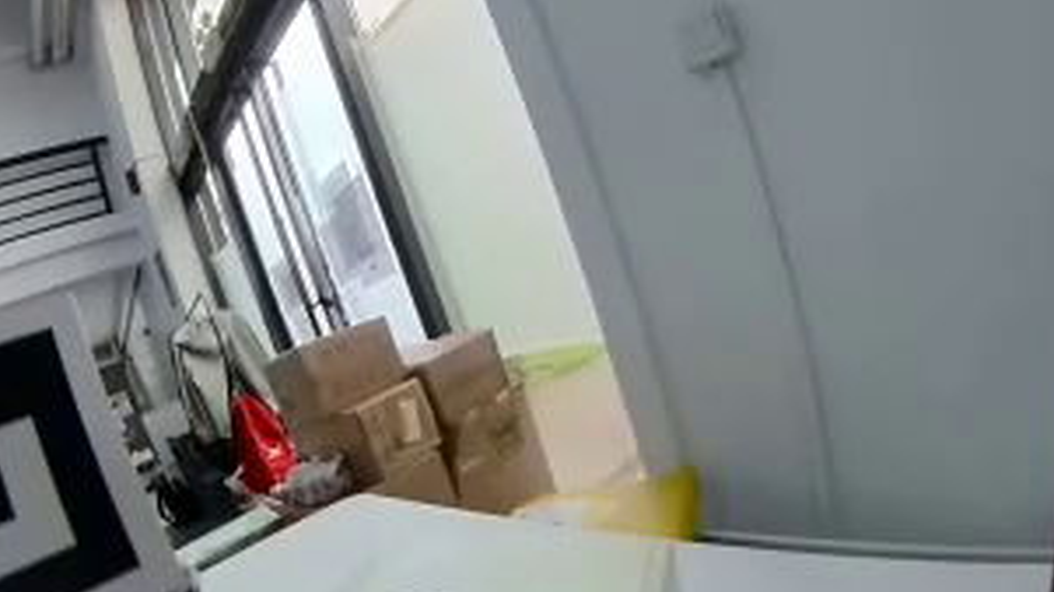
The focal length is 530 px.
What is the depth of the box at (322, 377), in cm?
126.1
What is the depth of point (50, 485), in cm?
7.5
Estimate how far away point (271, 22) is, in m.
1.995
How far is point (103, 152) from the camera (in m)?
4.106
